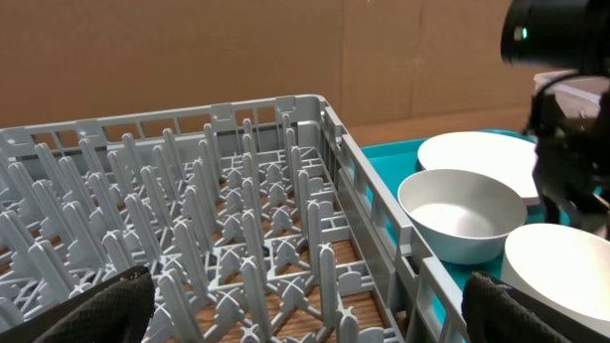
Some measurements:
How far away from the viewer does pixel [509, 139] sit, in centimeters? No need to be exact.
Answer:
Approximately 48 cm
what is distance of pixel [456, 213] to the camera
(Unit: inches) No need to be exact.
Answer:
Approximately 14 in
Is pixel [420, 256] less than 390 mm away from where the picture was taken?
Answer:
Yes
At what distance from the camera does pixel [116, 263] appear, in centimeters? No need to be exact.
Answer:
Approximately 26 cm
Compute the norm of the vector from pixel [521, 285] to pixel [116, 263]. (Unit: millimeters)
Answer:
Approximately 292 mm
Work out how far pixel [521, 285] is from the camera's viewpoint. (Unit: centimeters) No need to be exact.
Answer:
Approximately 19 cm
